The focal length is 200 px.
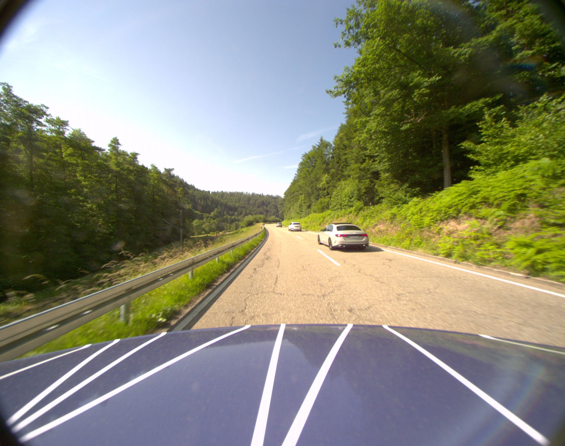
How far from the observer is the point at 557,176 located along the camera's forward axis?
6.33 meters

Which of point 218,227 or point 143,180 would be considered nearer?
point 143,180

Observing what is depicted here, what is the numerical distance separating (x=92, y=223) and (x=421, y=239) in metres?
48.8

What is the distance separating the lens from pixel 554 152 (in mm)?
6543

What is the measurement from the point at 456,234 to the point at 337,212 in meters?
20.7

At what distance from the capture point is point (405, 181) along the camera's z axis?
61.3ft

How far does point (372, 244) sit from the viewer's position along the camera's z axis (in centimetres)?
831

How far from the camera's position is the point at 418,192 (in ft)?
49.4

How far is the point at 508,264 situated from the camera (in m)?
5.67

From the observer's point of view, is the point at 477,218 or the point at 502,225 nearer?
the point at 502,225

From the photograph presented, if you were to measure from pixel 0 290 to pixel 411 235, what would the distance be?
42.0 meters

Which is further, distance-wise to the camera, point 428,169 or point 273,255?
point 428,169

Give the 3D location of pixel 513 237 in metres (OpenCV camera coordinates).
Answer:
(7.11, 0.38, 6.14)

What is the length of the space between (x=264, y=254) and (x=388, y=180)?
16123mm

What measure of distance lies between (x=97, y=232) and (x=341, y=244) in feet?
136

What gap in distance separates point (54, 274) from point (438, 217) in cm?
4026

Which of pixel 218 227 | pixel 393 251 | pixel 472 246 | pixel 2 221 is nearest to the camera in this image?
pixel 472 246

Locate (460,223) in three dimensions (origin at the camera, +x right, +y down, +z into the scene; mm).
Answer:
(7527, -68, 8427)

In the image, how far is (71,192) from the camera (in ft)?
105

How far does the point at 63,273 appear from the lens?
29.3 metres

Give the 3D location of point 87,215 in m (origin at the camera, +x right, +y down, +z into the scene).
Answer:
(-34.21, -1.75, 34.70)

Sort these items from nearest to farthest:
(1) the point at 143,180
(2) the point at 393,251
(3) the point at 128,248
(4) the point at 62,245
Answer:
1. (2) the point at 393,251
2. (4) the point at 62,245
3. (3) the point at 128,248
4. (1) the point at 143,180

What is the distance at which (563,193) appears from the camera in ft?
20.1
